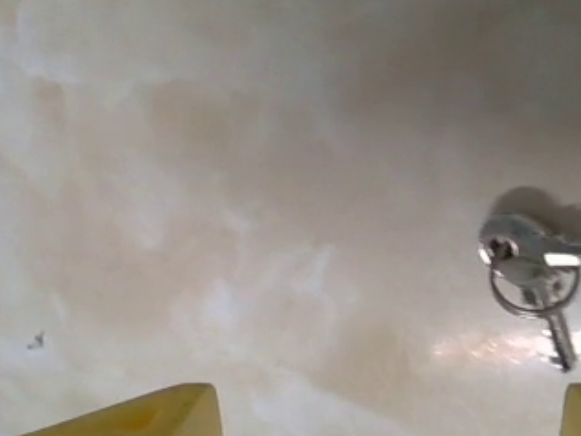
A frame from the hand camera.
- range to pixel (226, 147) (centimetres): 15.5
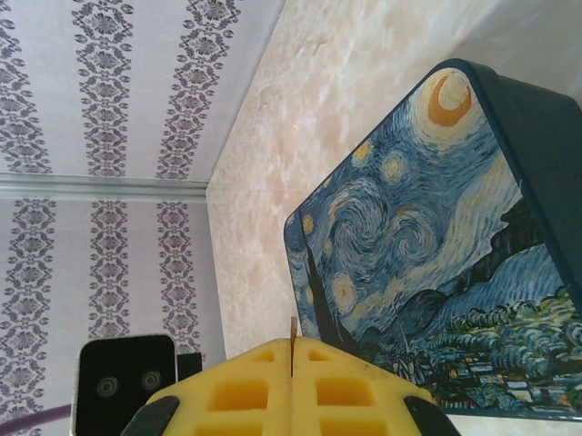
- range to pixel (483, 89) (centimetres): 12.7
